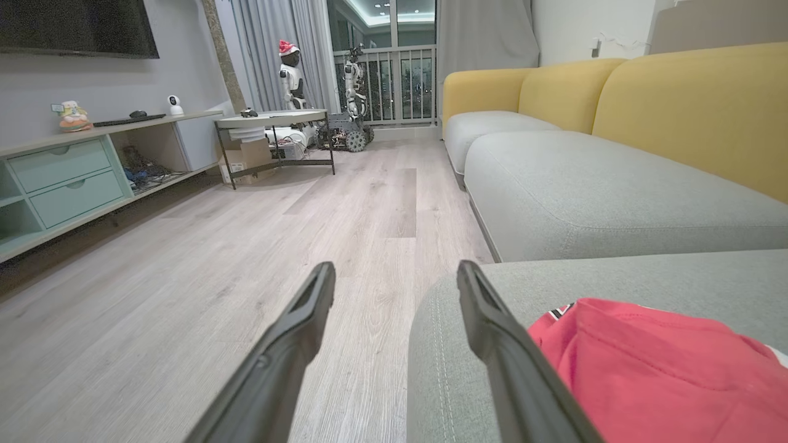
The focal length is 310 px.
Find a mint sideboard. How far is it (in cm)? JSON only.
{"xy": [61, 172], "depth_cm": 123.4}
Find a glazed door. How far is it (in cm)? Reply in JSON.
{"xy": [394, 74], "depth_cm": 365.1}
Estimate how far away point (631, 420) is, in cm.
15.7
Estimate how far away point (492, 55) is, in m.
3.122
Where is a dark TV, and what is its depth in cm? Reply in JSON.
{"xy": [74, 27], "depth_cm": 151.7}
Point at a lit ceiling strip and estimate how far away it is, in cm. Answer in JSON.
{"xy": [375, 21], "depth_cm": 353.2}
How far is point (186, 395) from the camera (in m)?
0.675
